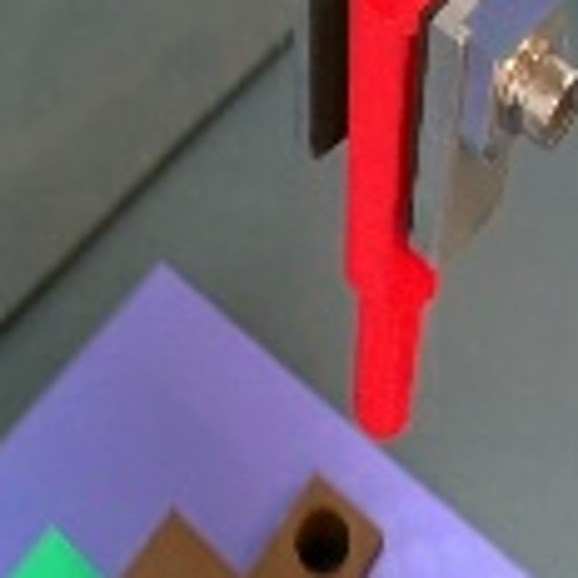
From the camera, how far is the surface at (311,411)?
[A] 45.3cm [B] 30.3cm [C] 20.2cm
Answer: B
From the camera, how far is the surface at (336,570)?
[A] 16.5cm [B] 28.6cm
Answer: B
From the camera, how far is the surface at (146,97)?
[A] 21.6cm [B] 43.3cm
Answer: B
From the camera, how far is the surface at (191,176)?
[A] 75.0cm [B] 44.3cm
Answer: B
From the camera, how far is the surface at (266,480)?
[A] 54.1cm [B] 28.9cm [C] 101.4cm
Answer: B
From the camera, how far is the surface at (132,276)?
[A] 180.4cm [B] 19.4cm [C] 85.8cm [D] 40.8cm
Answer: D
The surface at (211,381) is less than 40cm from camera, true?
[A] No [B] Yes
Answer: B
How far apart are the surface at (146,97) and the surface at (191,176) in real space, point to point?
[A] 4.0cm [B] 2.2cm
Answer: A
